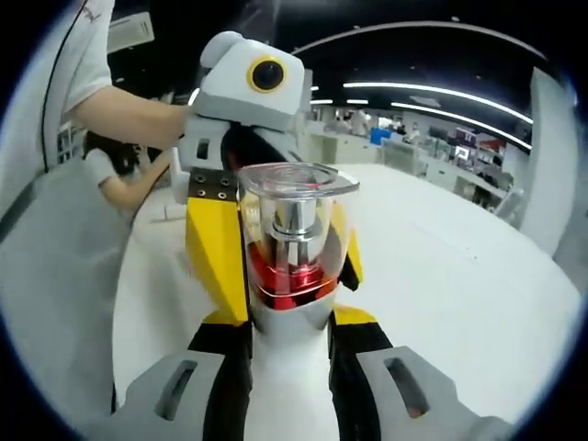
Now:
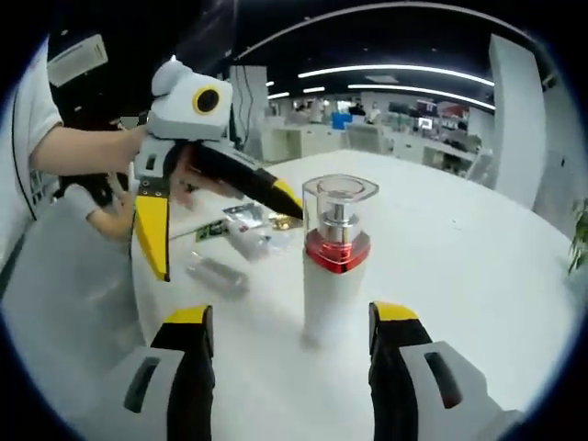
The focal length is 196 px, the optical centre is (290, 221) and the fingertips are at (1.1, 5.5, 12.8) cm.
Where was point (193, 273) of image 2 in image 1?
[181, 259]
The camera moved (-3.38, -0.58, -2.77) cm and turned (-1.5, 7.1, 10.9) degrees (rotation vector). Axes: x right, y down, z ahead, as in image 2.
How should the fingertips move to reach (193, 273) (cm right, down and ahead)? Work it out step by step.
Same point in image 1: (181, 259)
Lens distortion: large, but it has little effect on this depth
Without the rotation = (181, 259) rotated by (1.5, -7.1, -10.9) degrees = (157, 280)
Disparity in x = 157 - 193 = -36 px
Pixels from centre = 157 - 290 = -133 px
Depth = (focal length × move right - pixels from centre × move ahead) / disparity = (196 × (-3.38) - (-133) × (-2.77)) / (-36) = (-662.48 - 368.41) / (-36) = -1030.89 / (-36) = 28.6 cm
Right of the camera ≈ -16.0 cm
Down from the camera ≈ 8.6 cm
From the fingertips = (right, down, depth) - fingertips = (-16.0, 8.6, 28.6) - (1.1, 5.5, 12.8) = (-17.1, 3.1, 15.8) cm
If I closed now, would that point be between the fingertips? no
